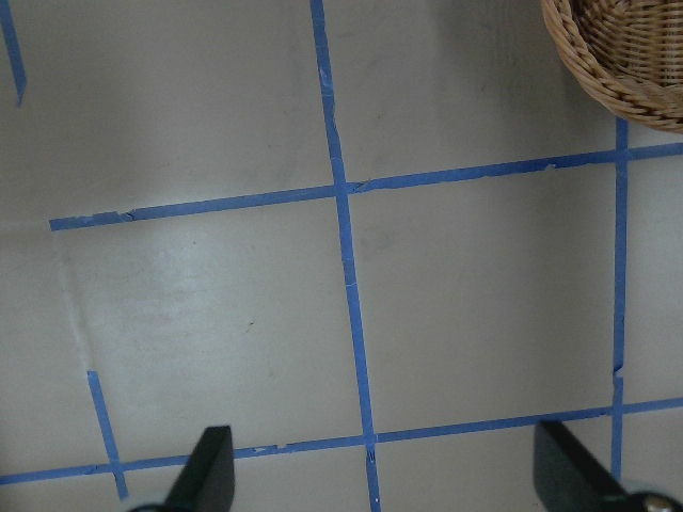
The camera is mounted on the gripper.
Distance (point (441, 17), point (245, 485)) (inches)	17.8
dist point (155, 337) to point (314, 142) (inches)	8.8
more distant: point (653, 47) or point (155, 337)	point (155, 337)
point (1, 193) distance to camera (inches)	16.1
point (245, 485) vs point (441, 17) closest	point (441, 17)
